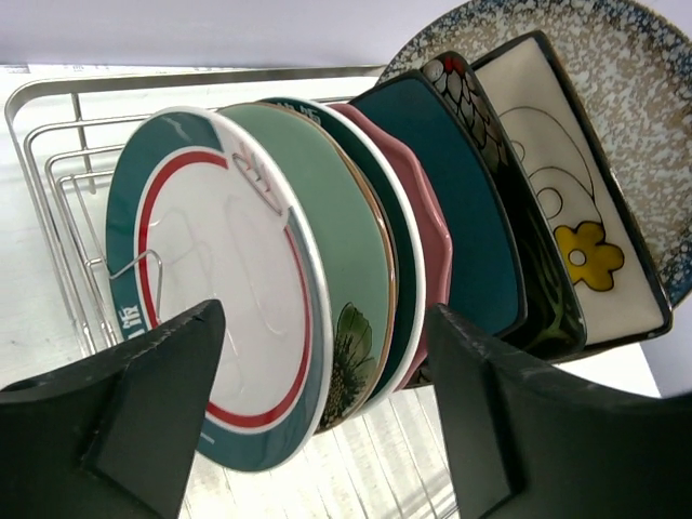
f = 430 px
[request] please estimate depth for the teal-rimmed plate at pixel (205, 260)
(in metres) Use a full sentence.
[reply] Looking through the camera, the teal-rimmed plate at pixel (205, 260) is about 0.224 metres away.
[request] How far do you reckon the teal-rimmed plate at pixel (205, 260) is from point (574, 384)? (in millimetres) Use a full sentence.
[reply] Measured in 3D, the distance from the teal-rimmed plate at pixel (205, 260) to point (574, 384) is 188 millimetres.
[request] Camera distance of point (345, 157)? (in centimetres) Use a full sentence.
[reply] The depth of point (345, 157) is 20.1 centimetres.
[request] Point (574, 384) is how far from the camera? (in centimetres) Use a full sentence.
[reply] The distance between the lens and point (574, 384) is 7.6 centimetres.
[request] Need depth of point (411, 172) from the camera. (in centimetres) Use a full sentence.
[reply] The camera is separated from point (411, 172) by 22.1 centimetres.
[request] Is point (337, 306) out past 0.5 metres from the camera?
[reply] no
